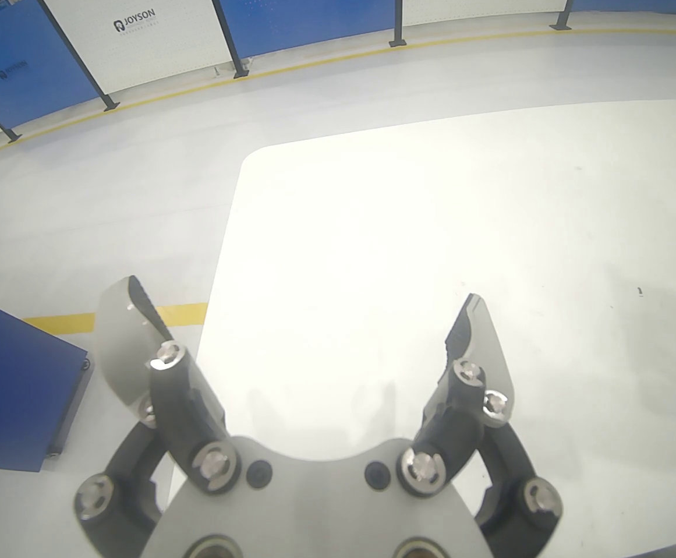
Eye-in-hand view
**how far away is pixel column 57, row 169 from the camera in this shot
Measure in metres.**
2.13

**What's the camera's distance to pixel column 593, row 239? Measure in metres.**
0.33

**How far away from the viewer does pixel column 282, row 66 sit? Measure in metres.**
2.59

